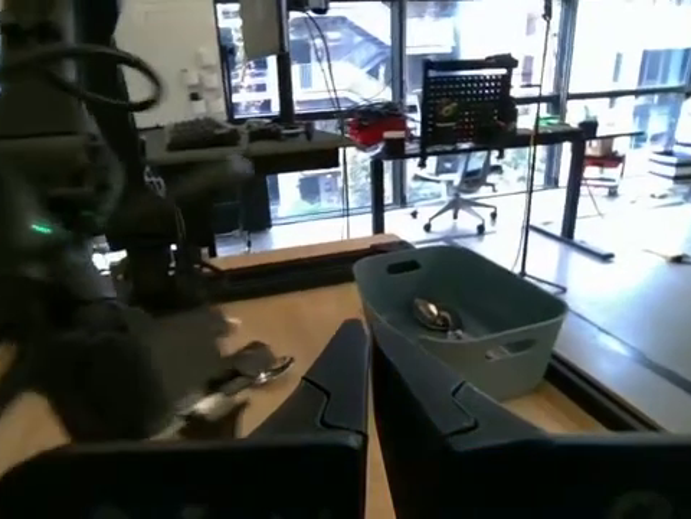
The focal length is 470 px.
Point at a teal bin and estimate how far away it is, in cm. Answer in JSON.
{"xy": [507, 315], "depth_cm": 48.3}
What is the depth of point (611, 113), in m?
4.272
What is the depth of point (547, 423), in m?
0.382
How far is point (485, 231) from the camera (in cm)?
356.0
